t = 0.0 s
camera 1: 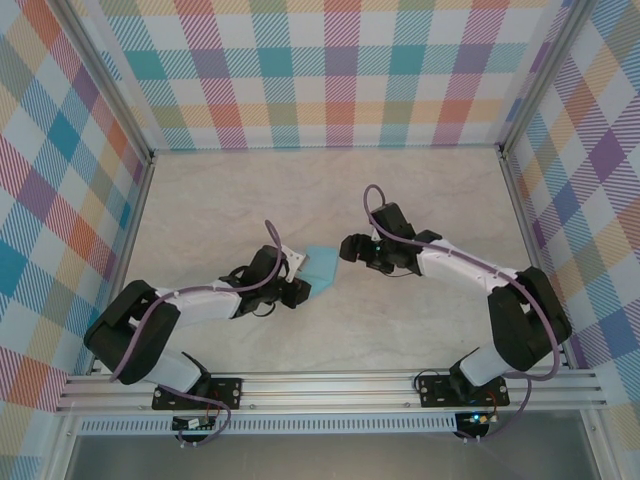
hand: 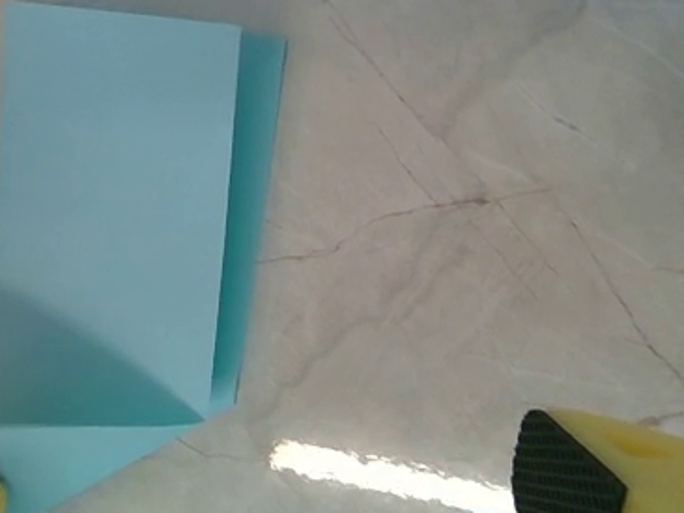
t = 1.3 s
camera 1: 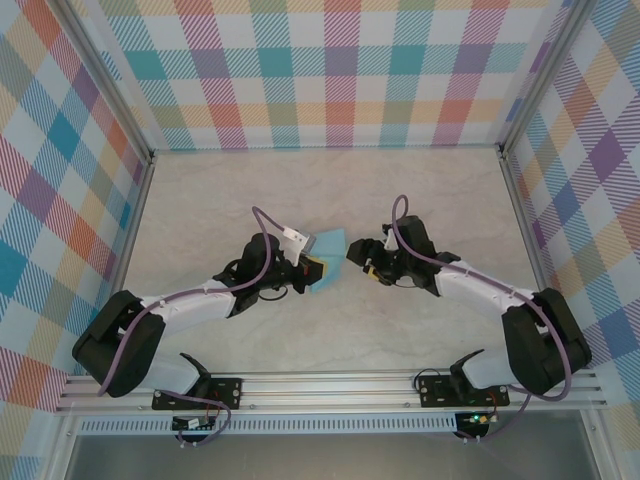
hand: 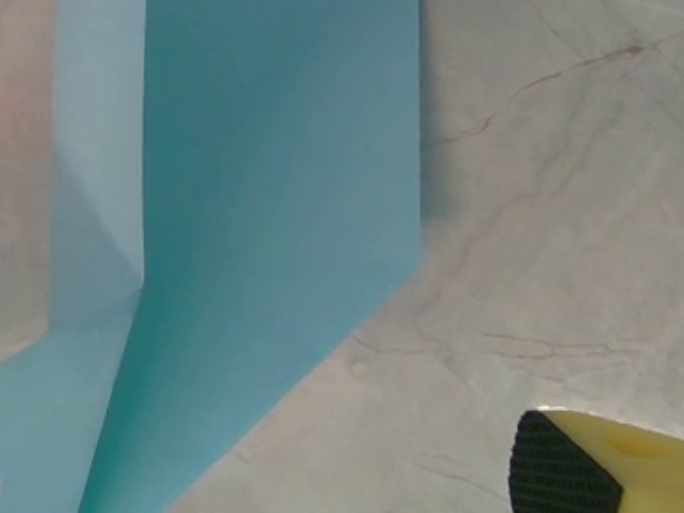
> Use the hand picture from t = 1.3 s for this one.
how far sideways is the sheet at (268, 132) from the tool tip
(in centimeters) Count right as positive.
0.7
